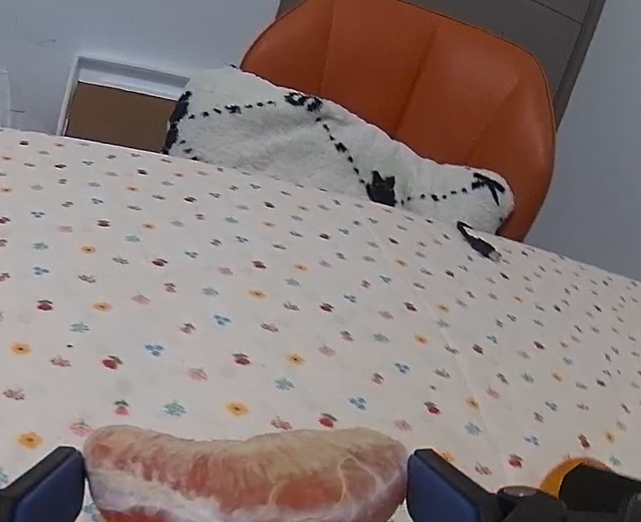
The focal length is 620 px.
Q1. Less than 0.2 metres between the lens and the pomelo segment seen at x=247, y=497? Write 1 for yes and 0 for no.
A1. 1

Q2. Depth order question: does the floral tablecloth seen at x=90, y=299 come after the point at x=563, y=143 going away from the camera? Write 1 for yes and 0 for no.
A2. 0

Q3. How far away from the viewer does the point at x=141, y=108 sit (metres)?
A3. Roughly 1.461 metres.

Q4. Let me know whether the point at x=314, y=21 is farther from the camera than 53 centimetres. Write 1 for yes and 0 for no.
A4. 1

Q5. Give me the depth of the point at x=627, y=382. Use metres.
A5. Roughly 0.356 metres.

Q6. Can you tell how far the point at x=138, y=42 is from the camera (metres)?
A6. Roughly 1.500 metres.

